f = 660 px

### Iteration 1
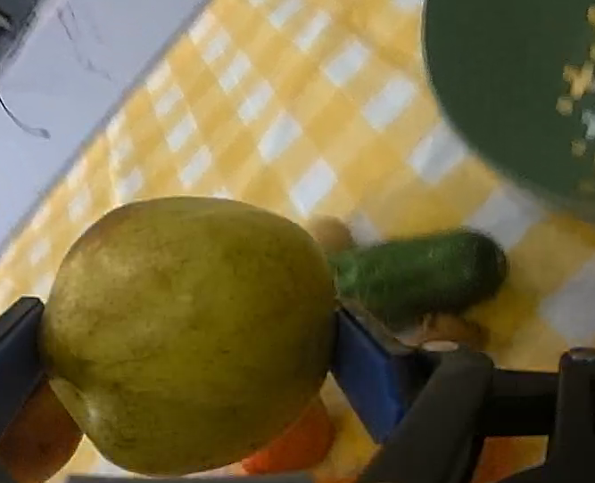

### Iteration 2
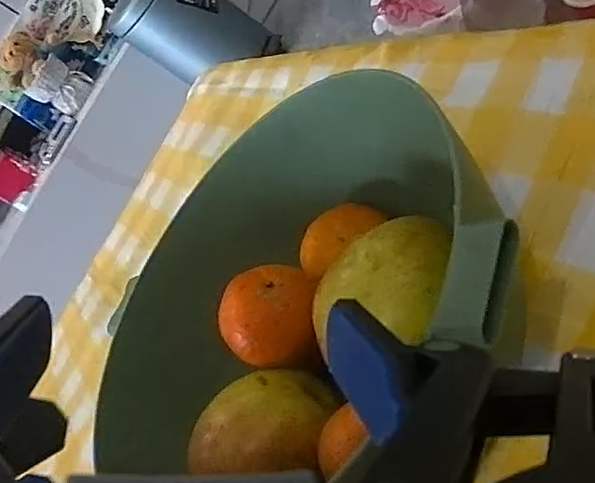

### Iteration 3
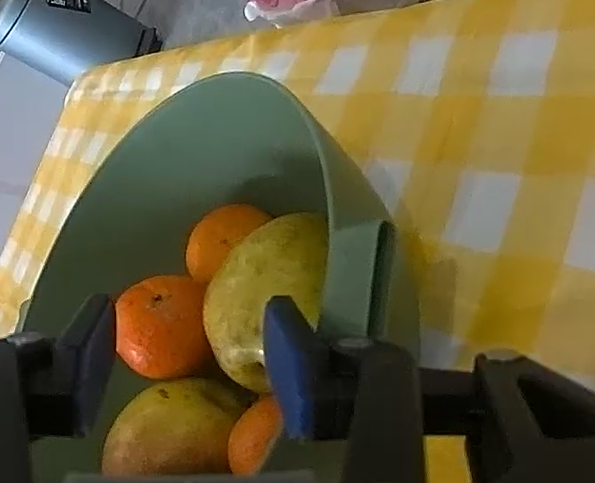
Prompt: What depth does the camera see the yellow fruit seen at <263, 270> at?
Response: The yellow fruit seen at <263, 270> has a depth from the camera of 22.3 centimetres.

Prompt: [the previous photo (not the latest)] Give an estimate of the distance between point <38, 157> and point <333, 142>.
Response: The straight-line distance between point <38, 157> and point <333, 142> is 170.2 centimetres.

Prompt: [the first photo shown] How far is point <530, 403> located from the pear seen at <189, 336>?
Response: In the real scene, point <530, 403> and the pear seen at <189, 336> are separated by 5.6 centimetres, point to point.

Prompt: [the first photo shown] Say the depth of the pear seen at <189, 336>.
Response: Judging by eye, the pear seen at <189, 336> is 11.1 centimetres from the camera.

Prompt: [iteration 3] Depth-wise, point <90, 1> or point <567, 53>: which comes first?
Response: Of point <567, 53> and point <90, 1>, the one nearer the lens is point <567, 53>.

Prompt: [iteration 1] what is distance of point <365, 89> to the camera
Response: The distance from the camera to point <365, 89> comes out to 36.1 centimetres.

